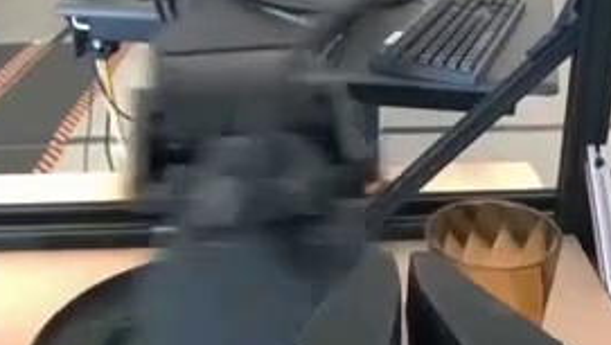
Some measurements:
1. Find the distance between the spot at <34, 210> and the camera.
865 millimeters
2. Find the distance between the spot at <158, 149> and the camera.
258 millimeters
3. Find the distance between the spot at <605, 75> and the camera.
755 millimeters
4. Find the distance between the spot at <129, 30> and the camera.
1192 millimeters
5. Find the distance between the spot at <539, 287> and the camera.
529 millimeters
